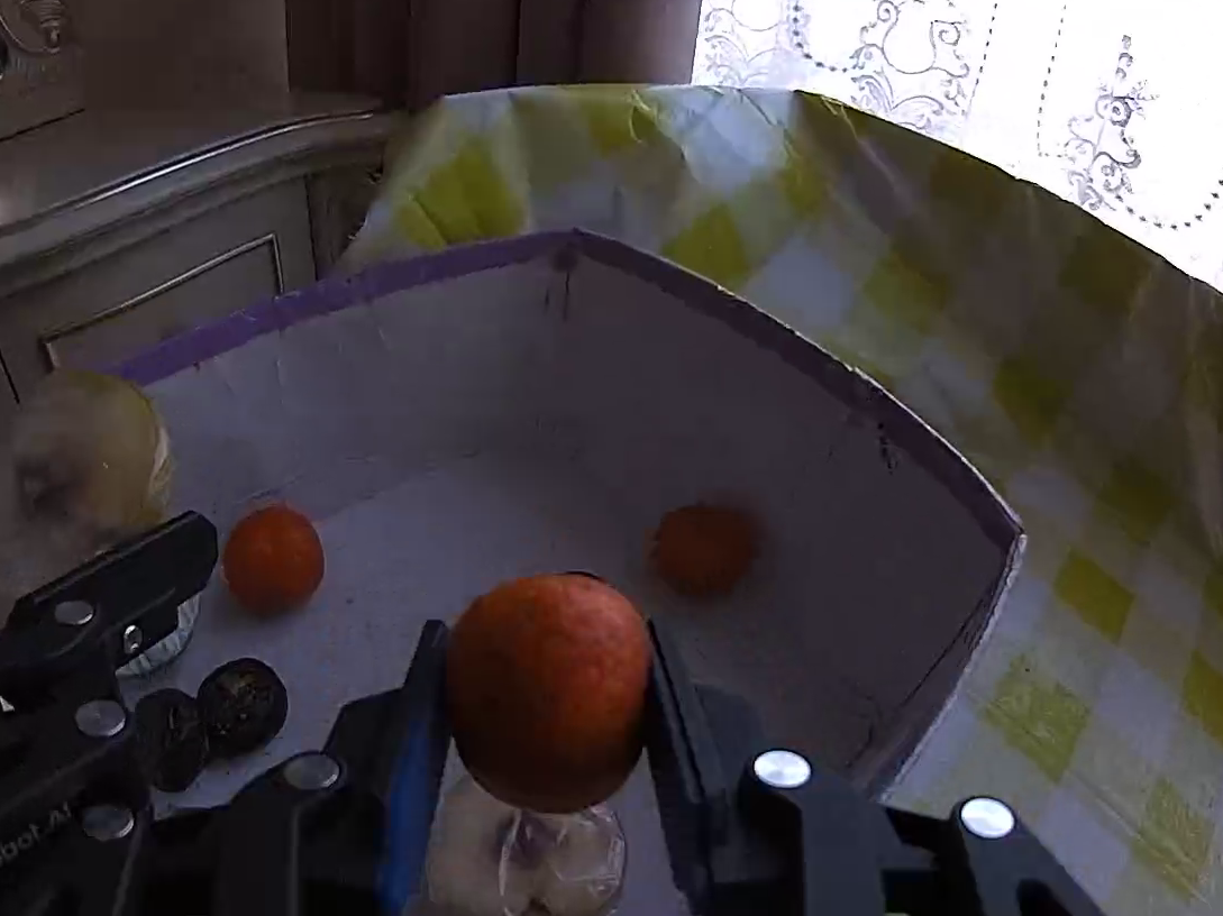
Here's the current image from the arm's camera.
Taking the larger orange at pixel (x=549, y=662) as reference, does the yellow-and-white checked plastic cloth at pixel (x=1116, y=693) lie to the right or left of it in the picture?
right

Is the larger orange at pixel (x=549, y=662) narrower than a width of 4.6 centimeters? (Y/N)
Y

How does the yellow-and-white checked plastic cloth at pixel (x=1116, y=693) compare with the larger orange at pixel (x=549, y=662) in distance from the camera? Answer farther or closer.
farther

